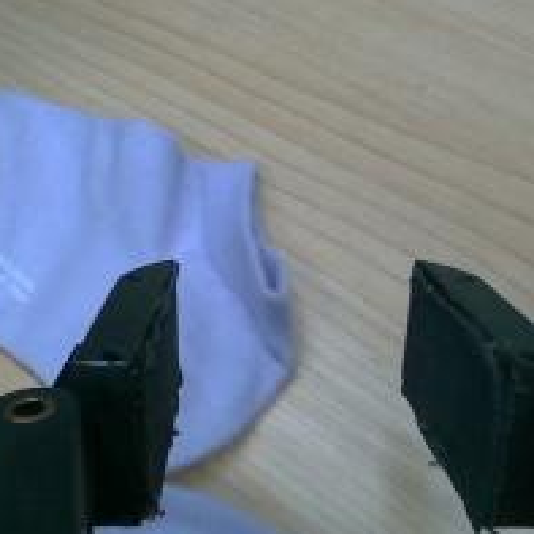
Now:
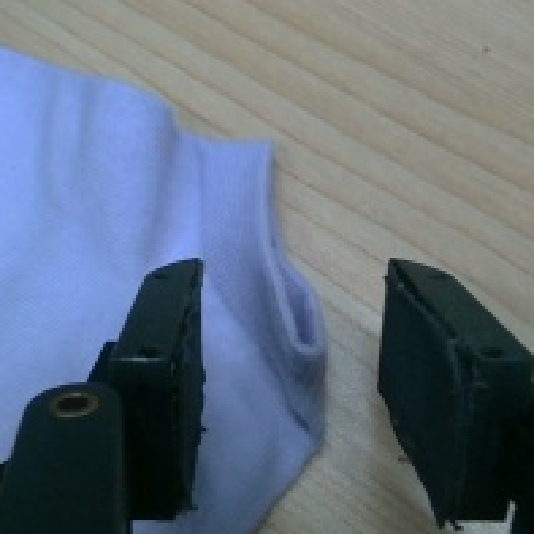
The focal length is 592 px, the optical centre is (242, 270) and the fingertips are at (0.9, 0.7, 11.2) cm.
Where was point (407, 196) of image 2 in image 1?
[361, 196]
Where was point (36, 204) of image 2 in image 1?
[80, 215]
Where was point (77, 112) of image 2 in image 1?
[110, 146]
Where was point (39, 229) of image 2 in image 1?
[82, 232]
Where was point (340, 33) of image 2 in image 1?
[309, 80]
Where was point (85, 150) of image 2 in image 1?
[116, 172]
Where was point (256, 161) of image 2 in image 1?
[242, 175]
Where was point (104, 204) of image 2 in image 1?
[130, 209]
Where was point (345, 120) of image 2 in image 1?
[313, 143]
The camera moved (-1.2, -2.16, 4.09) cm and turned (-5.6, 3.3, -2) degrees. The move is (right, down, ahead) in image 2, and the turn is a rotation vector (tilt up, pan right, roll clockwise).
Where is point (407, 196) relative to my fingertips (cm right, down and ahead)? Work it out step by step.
Same point in image 1: (361, 196)
Lens distortion: small
Corrected for the turn = (361, 196) rotated by (5.6, -3.3, 2) degrees = (331, 141)
Shift in x = 331 − 407 = -76 px
Pixels from centre = 331 − 242 = 89 px
Depth = (focal length × move right − pixels from centre × move ahead) ÷ shift = (592 × (-1.2) − 89 × 4.09) ÷ (-76) = (-710.4 − 364.01) ÷ (-76) = -1074.41 ÷ (-76) = 14.1 cm
Right of the camera = (x − centre x) × depth ÷ focal length = (407 − 242) × 14.1 ÷ 592 = 3.9 cm
Down from the camera = (y − centre y) × depth ÷ focal length = (196 − 270) × 14.1 ÷ 592 = -1.8 cm
Offset = (right, down, depth) − fingertips = (3.9, -1.8, 14.1) − (0.9, 0.7, 11.2) = (3.0, -2.5, 2.9) cm
Between the fingers? no
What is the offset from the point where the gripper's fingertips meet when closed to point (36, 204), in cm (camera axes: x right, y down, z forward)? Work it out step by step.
Same point in image 1: (80, 215)
Lens distortion: small
Corrected for the turn = (80, 215) rotated by (5.6, -3.3, 2) degrees = (43, 148)
Shift in y = 148 − 204 = -56 px
Pixels from centre = 148 − 270 = -122 px
Depth = (focal length × move down − pixels from centre × move ahead) ÷ shift = (592 × (-2.16) − (-122) × 4.09) ÷ (-56) = (-1278.72 − (-498.98)) ÷ (-56) = -779.74 ÷ (-56) = 13.9 cm
Right of the camera = (x − centre x) × depth ÷ focal length = (36 − 242) × 13.9 ÷ 592 = -4.8 cm
Down from the camera = (y − centre y) × depth ÷ focal length = (204 − 270) × 13.9 ÷ 592 = -1.5 cm
Offset = (right, down, depth) − fingertips = (-4.8, -1.5, 13.9) − (0.9, 0.7, 11.2) = (-5.7, -2.2, 2.7) cm
Between the fingers? no
